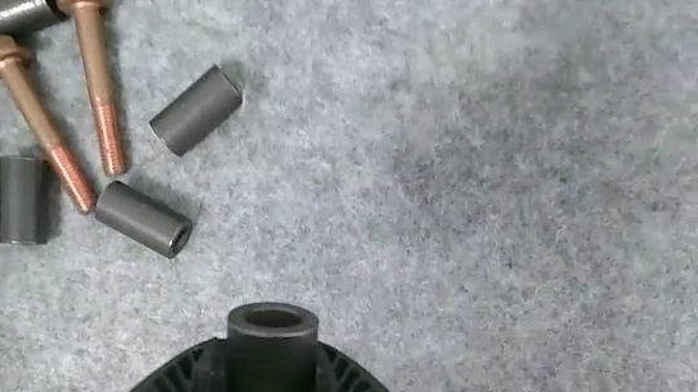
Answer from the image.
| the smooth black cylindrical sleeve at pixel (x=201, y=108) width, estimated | 16 millimetres |
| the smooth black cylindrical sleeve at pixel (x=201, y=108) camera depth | 215 millimetres |
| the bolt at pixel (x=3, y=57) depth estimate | 223 millimetres |
